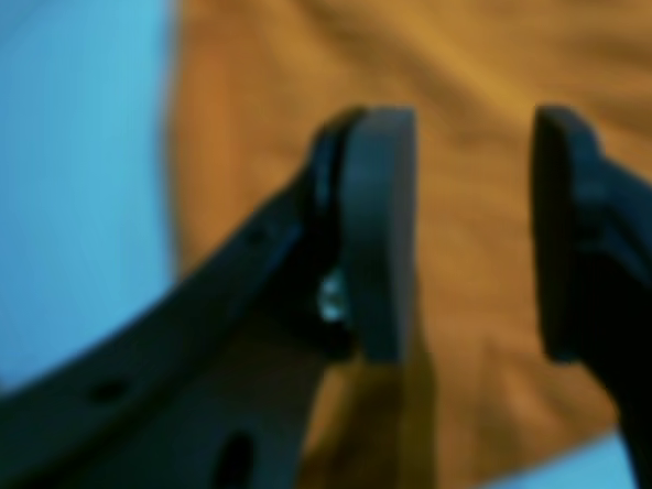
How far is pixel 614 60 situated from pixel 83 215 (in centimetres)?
19.7

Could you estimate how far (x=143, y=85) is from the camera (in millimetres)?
248

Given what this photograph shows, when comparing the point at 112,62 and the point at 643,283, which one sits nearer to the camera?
the point at 643,283

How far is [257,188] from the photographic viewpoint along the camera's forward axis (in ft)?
0.721

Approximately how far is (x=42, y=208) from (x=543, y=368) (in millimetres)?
191

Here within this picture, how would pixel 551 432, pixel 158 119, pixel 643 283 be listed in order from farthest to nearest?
pixel 158 119, pixel 551 432, pixel 643 283

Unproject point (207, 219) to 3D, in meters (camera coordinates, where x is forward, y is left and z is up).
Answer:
(0.224, 0.039, 0.009)

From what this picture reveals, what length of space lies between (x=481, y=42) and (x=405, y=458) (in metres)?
0.137

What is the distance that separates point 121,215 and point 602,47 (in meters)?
0.179

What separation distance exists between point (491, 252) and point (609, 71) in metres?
0.072

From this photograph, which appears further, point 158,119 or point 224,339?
point 158,119

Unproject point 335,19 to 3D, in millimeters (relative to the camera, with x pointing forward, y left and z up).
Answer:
(222, -4, 83)

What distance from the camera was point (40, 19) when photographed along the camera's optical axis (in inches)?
10.87

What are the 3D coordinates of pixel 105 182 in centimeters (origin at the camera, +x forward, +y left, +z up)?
(24.5, 7.8, 2.4)

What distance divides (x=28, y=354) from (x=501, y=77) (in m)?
0.190

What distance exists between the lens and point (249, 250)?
0.084 metres

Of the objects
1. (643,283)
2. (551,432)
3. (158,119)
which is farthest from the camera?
(158,119)

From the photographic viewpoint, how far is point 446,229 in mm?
191

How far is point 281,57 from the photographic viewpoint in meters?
0.228

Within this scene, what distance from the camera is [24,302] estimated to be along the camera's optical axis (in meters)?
0.247

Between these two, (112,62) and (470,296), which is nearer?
(470,296)

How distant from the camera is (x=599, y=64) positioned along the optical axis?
7.12 inches

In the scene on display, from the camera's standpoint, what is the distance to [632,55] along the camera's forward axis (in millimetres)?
177
